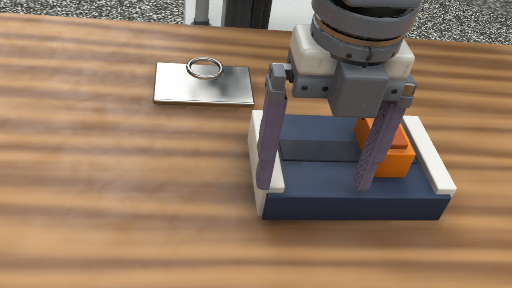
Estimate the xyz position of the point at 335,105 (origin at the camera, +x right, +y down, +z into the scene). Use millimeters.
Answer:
(54, -26, 333)

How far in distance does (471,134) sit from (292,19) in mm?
768

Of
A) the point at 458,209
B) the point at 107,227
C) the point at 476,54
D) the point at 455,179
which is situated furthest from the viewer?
the point at 476,54

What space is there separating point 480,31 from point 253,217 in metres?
2.746

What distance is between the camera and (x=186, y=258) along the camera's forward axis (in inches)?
16.56

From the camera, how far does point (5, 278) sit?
1.266 ft

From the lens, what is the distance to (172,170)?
49.5 centimetres

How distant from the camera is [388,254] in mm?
451

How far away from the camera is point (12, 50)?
61.3 cm

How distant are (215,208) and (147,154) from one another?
9.9cm

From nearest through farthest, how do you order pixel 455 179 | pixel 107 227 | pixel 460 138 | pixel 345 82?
pixel 345 82
pixel 107 227
pixel 455 179
pixel 460 138

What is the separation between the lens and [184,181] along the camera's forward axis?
0.486 meters

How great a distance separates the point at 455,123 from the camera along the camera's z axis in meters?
0.617

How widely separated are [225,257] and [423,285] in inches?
6.93

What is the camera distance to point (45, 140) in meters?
0.504

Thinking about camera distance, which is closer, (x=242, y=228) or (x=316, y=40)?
(x=316, y=40)

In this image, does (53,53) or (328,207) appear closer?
(328,207)

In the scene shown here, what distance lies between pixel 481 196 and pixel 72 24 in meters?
0.563

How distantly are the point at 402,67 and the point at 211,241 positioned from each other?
222 mm

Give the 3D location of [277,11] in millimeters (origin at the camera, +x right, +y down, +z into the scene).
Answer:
(57, -354, 1307)

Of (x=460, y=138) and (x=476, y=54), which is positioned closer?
(x=460, y=138)

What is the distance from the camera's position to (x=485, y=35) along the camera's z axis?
2.756 meters

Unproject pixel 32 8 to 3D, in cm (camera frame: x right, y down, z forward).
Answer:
(-107.4, -65.1, 235.1)
